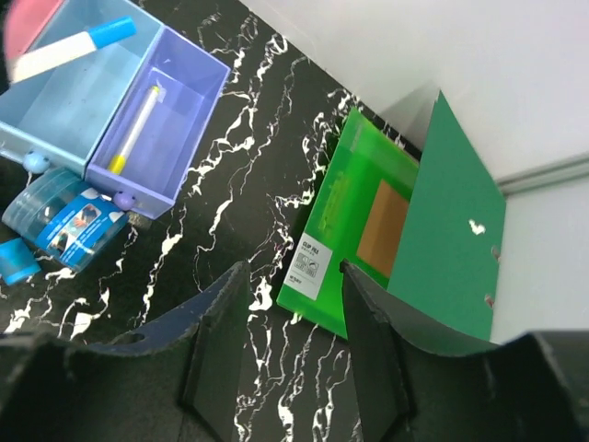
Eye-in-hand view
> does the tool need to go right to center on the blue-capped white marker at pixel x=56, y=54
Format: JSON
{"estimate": false}
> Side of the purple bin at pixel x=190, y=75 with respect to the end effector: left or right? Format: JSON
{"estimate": "left"}
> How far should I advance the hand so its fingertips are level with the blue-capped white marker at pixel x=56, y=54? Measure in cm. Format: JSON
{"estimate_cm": 15.1}
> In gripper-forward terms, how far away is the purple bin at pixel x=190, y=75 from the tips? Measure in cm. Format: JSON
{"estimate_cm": 30.9}
